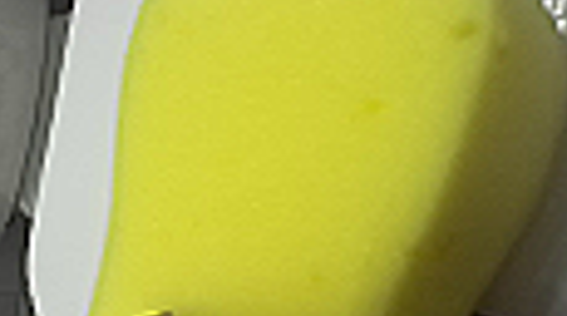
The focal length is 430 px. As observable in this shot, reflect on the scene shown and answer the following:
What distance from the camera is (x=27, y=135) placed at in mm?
405

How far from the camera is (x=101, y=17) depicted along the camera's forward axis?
282 millimetres

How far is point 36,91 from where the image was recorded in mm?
400

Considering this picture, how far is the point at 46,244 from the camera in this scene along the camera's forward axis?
11.95 inches

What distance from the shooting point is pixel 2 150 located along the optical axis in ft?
1.290

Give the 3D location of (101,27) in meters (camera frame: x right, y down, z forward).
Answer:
(-0.126, -0.090, 0.281)

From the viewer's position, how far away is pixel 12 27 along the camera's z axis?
0.376 metres

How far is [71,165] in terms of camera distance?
290 mm

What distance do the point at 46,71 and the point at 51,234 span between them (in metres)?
0.186

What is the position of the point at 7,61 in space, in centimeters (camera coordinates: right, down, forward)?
(-26.0, -9.0, 37.6)

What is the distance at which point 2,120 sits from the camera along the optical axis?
385 millimetres

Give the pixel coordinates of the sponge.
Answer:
[327, 125]

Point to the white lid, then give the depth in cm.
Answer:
(81, 150), 28.3 cm
